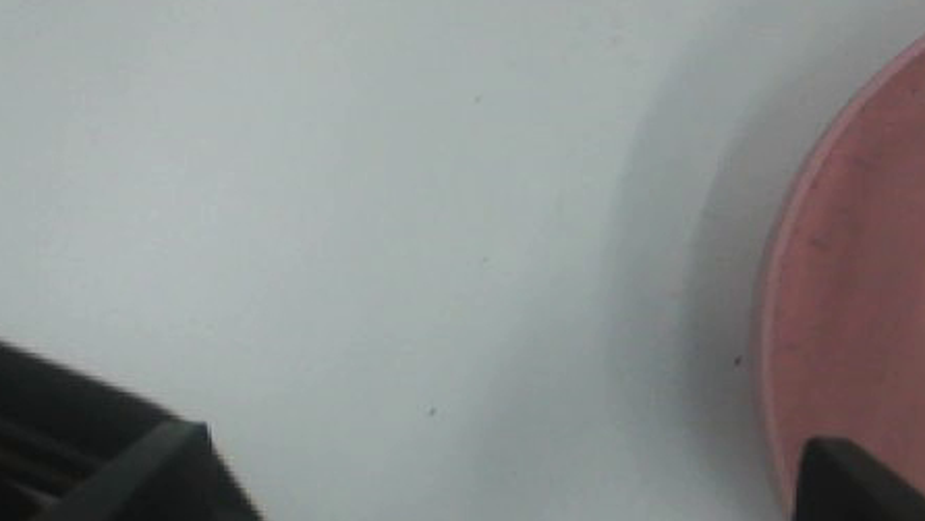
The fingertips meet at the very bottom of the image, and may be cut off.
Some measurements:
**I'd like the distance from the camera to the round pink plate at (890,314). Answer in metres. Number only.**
0.266

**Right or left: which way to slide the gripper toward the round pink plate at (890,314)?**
right

